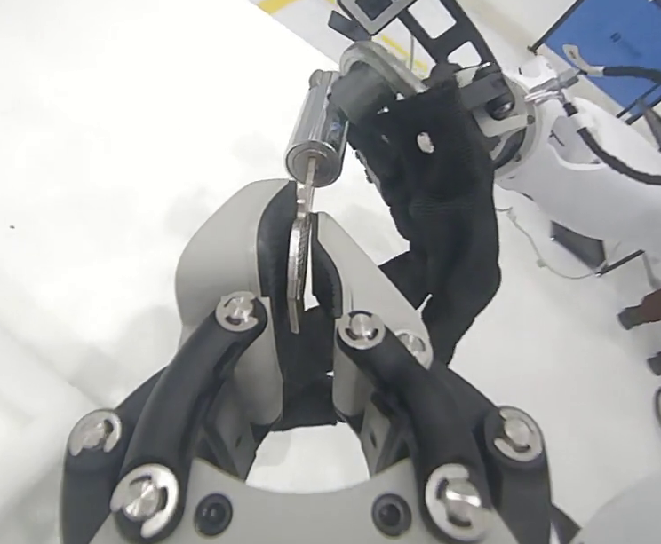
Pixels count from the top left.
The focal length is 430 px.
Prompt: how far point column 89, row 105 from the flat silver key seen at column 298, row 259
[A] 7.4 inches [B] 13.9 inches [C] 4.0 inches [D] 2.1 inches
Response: B

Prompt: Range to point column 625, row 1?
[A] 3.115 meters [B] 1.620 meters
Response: A

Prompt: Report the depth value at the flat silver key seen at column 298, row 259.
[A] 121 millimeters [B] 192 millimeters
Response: A

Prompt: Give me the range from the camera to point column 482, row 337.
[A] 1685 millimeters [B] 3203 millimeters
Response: A

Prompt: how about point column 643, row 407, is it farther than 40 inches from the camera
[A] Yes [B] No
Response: A

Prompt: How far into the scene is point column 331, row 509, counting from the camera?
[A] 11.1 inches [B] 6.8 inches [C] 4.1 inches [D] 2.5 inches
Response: D

